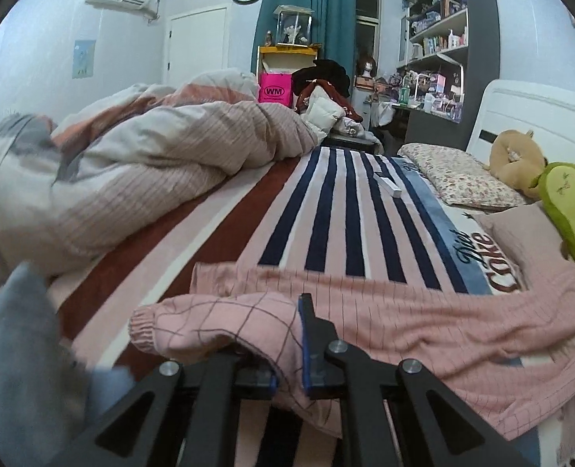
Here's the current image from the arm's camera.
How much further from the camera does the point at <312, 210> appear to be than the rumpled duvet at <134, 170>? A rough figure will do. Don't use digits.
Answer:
one hundred fifty-eight millimetres
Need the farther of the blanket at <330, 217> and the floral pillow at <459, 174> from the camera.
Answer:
the floral pillow
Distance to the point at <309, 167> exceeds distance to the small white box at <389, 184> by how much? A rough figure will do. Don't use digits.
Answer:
one hundred seventeen millimetres
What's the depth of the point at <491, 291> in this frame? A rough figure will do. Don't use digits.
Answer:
three hundred twenty-seven millimetres
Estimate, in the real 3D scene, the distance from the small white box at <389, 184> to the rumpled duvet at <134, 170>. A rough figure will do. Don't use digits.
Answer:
six hundred eighty-seven millimetres
